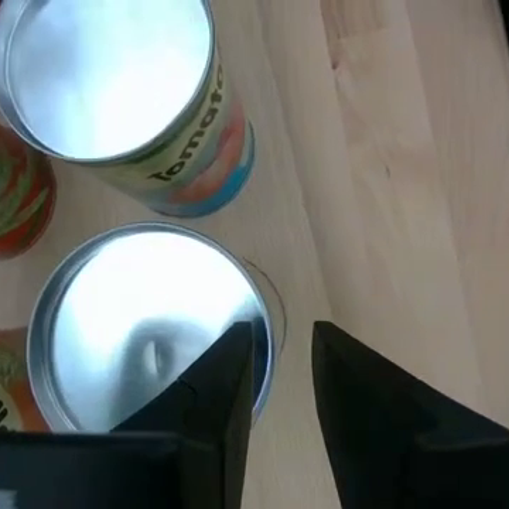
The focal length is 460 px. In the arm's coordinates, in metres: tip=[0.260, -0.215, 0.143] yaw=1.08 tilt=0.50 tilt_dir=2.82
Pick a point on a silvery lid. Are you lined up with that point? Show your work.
Silvery lid: pixel (99, 62)
Going straight down, the gripper lands at: (281, 331)
Gap right in the image ≈ -0.050 m
Gap up in the image ≈ 0.080 m
Image right, in the arm's axes = (cos(yaw), sin(yaw)) = (cos(1.08), sin(1.08)) = (0.471, 0.882)
Image up, in the arm's axes = (-sin(yaw), cos(yaw)) = (-0.882, 0.471)
Move = gap right · image right + gap up · image up = -0.050 · (0.471, 0.882) + 0.080 · (-0.882, 0.471) = (-0.094, -0.006) m
New position = tip + move = (0.260, -0.215) + (-0.094, -0.006) = (0.166, -0.221) m
Distance to move = √((-0.094)² + (-0.006)²) = 0.094 m
Lined up (within 0.02 m)? 0.094 ≥ 0.02, so no
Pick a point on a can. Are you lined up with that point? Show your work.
Can: pixel (112, 89)
Going straight down, the gripper lands at: (281, 331)
Gap right in the image ≈ -0.047 m
Gap up in the image ≈ 0.071 m
Image right, in the arm's axes = (cos(yaw), sin(yaw)) = (cos(1.08), sin(1.08)) = (0.471, 0.882)
Image up, in the arm's axes = (-sin(yaw), cos(yaw)) = (-0.882, 0.471)
Move = gap right · image right + gap up · image up = -0.047 · (0.471, 0.882) + 0.071 · (-0.882, 0.471) = (-0.085, -0.008) m
New position = tip + move = (0.260, -0.215) + (-0.085, -0.008) = (0.175, -0.223) m
Distance to move = √((-0.085)² + (-0.008)²) = 0.085 m
Lined up (within 0.02 m)? 0.085 ≥ 0.02, so no
